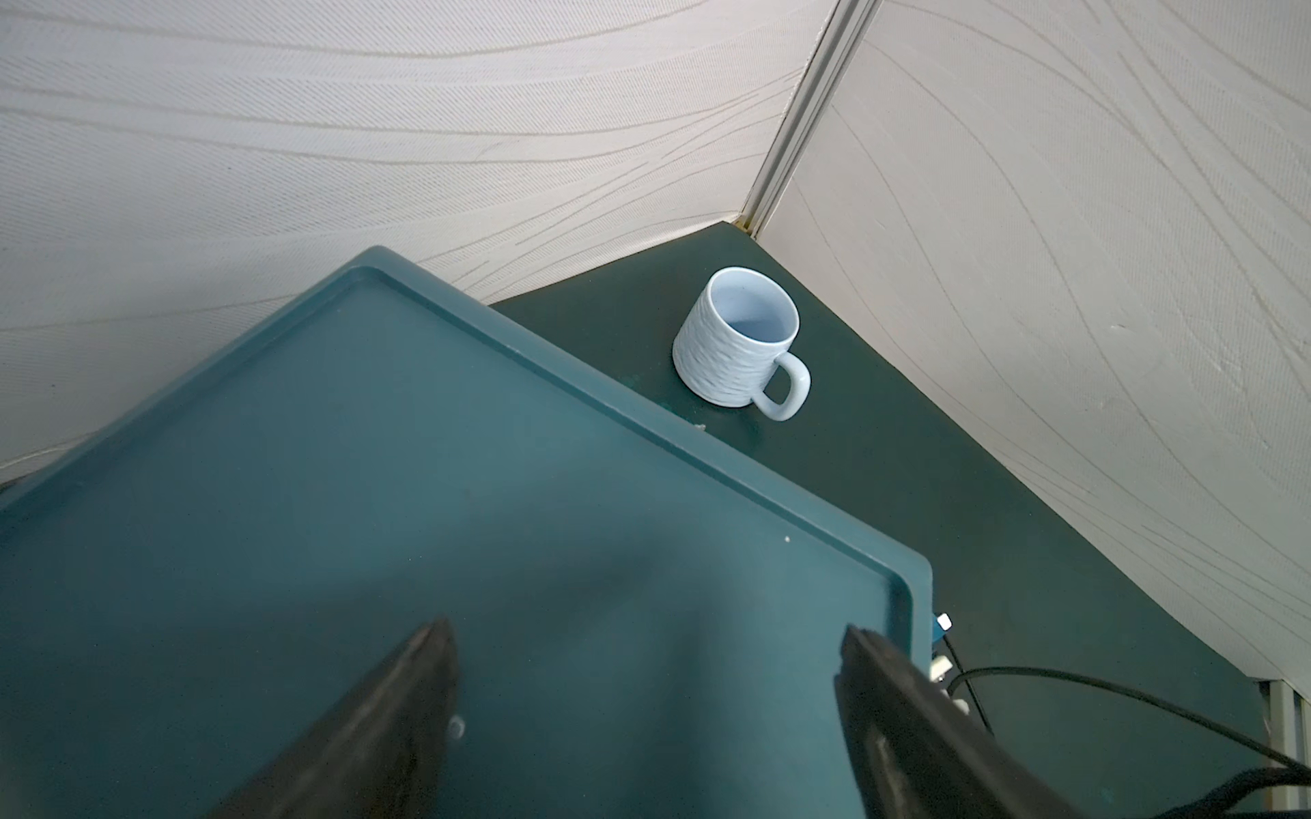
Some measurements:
Tell me if the light blue mug is wider than 7.1cm.
Answer:
yes
